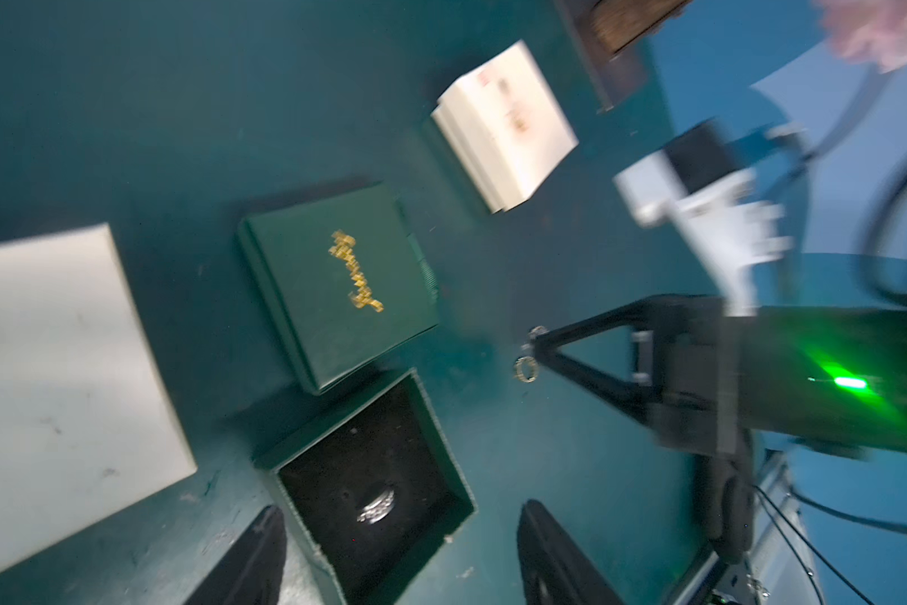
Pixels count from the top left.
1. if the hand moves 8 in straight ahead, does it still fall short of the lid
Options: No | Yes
No
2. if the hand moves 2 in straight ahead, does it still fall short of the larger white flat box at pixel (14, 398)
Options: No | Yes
No
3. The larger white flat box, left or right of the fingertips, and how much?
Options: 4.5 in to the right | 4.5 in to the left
4.5 in to the left
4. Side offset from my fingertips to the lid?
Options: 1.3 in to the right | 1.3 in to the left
1.3 in to the left
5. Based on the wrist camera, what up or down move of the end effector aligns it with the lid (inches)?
0.3 in up.
